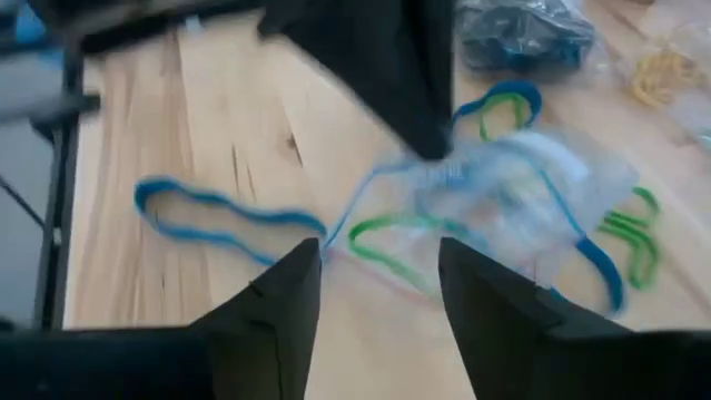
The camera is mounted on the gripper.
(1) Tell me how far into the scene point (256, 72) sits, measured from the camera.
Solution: 14.3 inches, roughly.
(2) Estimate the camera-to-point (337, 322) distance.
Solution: About 9.3 inches.
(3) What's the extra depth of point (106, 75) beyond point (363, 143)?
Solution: It's 2.1 inches farther away.
